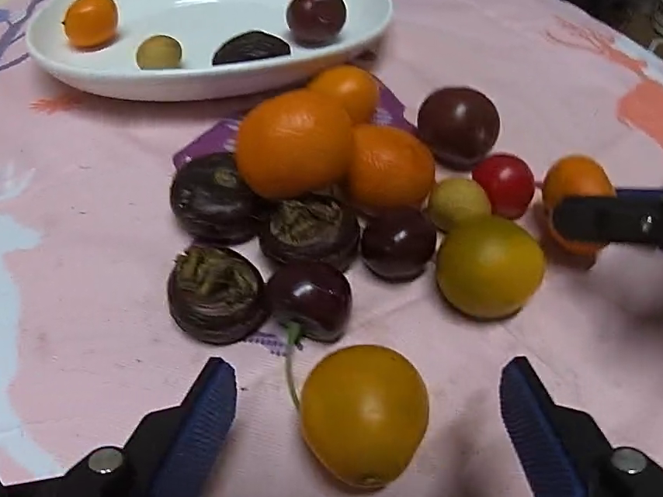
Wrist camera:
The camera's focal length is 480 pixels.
from the camera's view, the stemmed cherry is, relative to the yellow-green fruit located at (x=489, y=267), on the left.
If the yellow-green fruit located at (x=489, y=267) were picked up and set down at the yellow-orange fruit located at (x=365, y=415), it would have traveled across the image to the left.
Toward the yellow-green fruit located at (x=489, y=267), the yellow-orange fruit located at (x=365, y=415) must move in the image in this vertical direction: up.
the on-screen vertical direction for getting the stemmed cherry to the yellow-orange fruit located at (x=365, y=415) is down
